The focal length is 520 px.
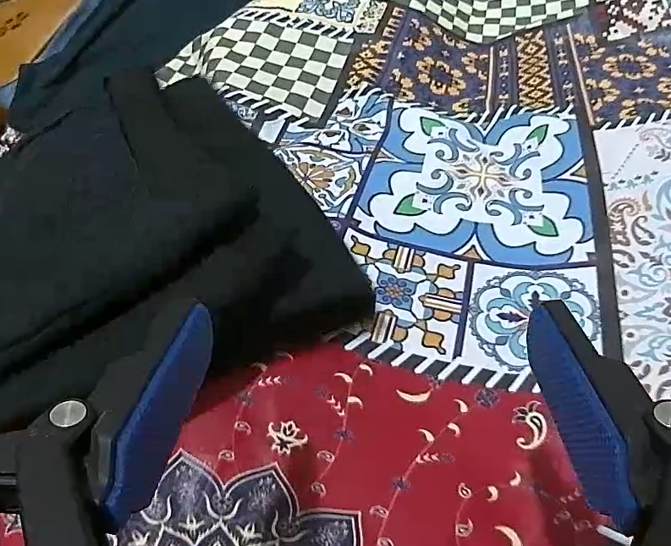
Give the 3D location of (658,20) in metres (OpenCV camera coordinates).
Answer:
(0.261, -0.192, 0.325)

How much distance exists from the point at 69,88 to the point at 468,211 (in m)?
0.450

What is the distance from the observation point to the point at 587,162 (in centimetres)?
27.6

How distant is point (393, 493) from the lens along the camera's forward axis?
17.5 cm

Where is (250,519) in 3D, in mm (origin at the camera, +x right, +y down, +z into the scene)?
(-29, 85, 163)

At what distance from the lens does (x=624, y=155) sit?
0.867 feet

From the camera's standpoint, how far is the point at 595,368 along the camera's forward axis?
86 millimetres

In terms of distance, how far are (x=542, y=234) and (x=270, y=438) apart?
176 mm

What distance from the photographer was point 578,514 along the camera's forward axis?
0.525 feet

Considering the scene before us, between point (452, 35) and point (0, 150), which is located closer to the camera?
point (452, 35)

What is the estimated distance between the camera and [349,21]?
1.294 ft

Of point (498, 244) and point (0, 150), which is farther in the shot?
point (0, 150)

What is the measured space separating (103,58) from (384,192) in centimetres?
40.3

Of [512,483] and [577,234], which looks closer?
[512,483]

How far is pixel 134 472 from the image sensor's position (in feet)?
0.247

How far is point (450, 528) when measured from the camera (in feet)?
0.539

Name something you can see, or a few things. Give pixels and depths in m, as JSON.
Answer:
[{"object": "patchwork bedspread", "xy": [492, 167], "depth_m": 0.304}]

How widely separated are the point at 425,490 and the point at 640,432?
4.60 inches
